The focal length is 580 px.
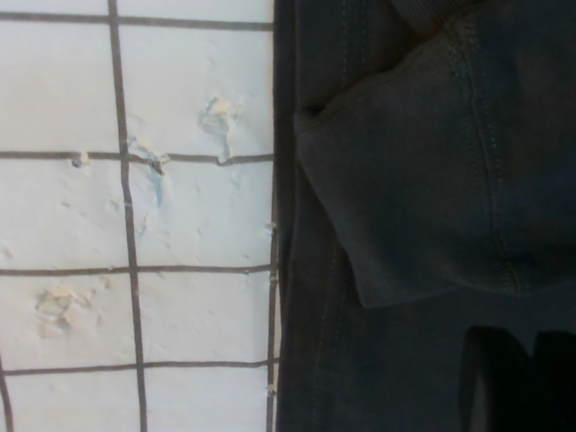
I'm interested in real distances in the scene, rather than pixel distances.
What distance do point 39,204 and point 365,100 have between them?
0.107m

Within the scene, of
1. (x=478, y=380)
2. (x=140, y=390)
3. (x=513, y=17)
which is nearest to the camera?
(x=478, y=380)

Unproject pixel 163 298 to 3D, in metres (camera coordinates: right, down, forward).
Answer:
(-0.044, 0.029, 0.204)

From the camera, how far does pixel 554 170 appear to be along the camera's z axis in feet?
0.580

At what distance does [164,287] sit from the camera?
7.95 inches

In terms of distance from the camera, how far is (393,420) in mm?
228

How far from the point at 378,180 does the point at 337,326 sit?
60 millimetres

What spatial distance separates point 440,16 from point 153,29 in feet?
0.274

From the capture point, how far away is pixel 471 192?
179 millimetres

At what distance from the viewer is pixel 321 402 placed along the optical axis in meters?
0.222

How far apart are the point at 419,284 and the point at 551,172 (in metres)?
0.055

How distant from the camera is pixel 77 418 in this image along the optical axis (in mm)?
219

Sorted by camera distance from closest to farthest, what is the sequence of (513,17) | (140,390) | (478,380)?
(478,380), (513,17), (140,390)

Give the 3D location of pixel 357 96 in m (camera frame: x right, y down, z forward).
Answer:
(0.021, -0.036, 0.173)

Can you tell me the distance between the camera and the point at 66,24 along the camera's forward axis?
0.166 m

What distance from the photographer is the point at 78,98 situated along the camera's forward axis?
0.174 meters

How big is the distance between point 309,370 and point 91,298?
0.082 m

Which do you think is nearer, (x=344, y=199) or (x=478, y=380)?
(x=478, y=380)

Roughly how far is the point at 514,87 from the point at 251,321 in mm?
118

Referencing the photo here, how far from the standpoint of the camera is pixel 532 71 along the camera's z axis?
6.64 inches

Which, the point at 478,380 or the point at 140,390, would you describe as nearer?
the point at 478,380

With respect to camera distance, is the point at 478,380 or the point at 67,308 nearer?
the point at 478,380

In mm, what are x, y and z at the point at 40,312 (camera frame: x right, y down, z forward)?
(-84, 33, 200)
